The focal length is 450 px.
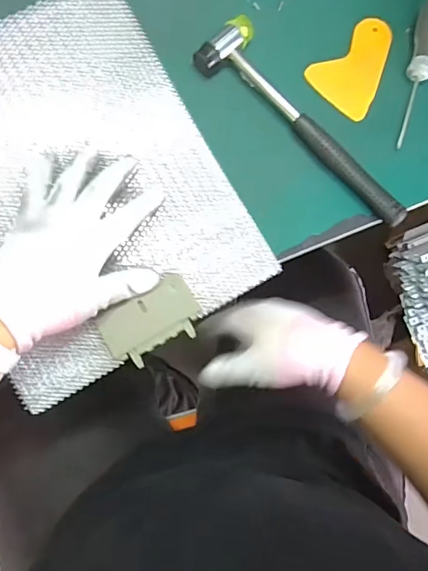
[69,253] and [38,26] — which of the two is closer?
[69,253]

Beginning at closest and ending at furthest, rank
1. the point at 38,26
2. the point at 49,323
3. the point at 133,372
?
1. the point at 49,323
2. the point at 38,26
3. the point at 133,372

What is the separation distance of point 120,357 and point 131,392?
0.534 feet

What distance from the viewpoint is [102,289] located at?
0.370 metres

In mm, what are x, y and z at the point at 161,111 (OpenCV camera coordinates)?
(-49, -164, 424)

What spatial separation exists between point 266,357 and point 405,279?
28.5cm

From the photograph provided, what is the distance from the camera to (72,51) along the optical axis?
424 mm

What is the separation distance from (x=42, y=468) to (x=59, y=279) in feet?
0.889

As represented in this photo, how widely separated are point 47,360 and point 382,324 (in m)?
0.935

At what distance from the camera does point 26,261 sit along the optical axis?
1.162ft

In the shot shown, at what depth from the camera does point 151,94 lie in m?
0.426

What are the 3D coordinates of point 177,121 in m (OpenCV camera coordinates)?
(-0.034, -0.154, 0.424)

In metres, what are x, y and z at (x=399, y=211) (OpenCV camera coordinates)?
(0.168, -0.067, 0.407)

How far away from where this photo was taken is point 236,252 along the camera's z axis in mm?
406

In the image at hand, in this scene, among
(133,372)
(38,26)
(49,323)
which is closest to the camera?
(49,323)

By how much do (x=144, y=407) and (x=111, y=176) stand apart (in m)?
0.288

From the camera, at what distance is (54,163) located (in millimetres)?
394

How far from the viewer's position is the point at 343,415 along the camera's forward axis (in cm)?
38.8

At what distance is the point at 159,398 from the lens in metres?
0.783

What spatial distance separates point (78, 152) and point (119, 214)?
0.213 feet

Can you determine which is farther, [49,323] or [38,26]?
[38,26]

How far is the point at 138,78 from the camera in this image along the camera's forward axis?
0.426 meters
